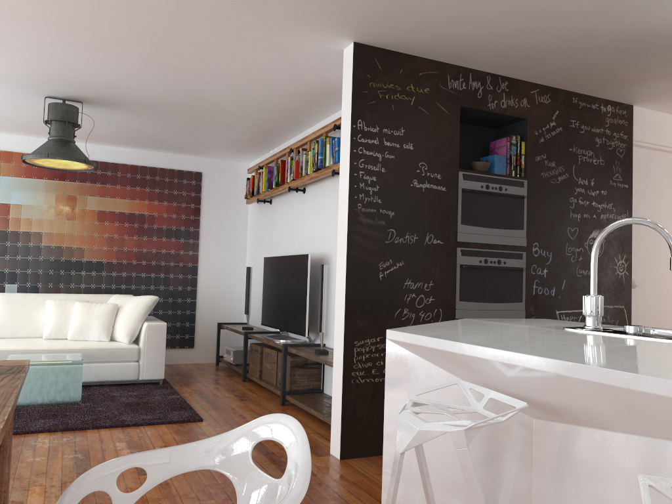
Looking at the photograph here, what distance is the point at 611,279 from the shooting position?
14.5 feet

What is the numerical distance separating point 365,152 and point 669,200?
293cm

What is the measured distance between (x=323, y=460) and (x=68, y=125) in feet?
11.3

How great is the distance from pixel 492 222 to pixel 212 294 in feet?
13.7

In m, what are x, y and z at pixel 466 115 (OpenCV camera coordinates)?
(0.91, -0.96, 4.07)

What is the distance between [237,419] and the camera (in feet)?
14.1

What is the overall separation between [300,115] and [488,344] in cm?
381

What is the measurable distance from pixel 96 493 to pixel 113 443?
85 centimetres

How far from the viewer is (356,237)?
350 cm

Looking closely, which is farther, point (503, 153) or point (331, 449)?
point (503, 153)

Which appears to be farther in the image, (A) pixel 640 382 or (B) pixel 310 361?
(B) pixel 310 361

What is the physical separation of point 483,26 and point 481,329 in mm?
1957

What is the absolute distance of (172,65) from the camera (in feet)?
13.3

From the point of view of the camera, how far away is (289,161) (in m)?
5.59

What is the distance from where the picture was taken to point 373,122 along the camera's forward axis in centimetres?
358

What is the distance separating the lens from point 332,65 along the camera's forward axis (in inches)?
155

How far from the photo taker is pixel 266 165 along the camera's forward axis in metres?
6.35

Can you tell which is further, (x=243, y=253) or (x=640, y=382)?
(x=243, y=253)

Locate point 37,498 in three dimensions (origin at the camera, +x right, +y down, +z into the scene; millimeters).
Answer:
(-1381, 1138, 2688)

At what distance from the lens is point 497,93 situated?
4.00m

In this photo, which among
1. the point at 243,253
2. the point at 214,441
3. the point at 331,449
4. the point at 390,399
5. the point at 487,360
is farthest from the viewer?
the point at 243,253

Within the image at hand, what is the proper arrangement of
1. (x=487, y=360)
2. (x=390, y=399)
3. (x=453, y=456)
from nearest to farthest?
(x=487, y=360) < (x=453, y=456) < (x=390, y=399)

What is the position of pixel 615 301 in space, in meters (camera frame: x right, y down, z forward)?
(2.13, 0.38, 4.42)
